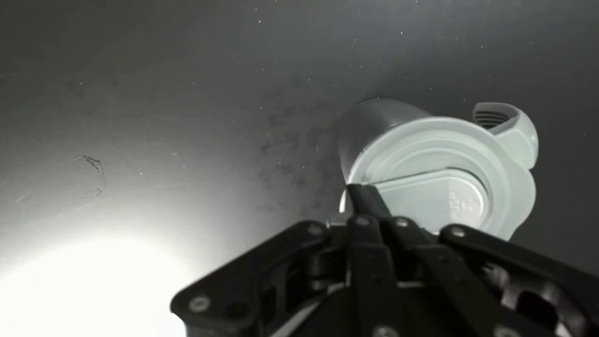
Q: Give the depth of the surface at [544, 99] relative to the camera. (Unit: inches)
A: 14.9
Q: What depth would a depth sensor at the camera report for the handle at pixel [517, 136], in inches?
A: 7.0
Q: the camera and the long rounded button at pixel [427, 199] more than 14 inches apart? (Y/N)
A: N.
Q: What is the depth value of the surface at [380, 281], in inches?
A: 3.5
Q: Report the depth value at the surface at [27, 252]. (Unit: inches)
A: 19.7
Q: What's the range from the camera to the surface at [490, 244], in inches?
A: 4.5
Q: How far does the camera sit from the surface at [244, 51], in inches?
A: 15.6
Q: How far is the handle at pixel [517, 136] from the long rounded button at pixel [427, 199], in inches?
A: 2.3
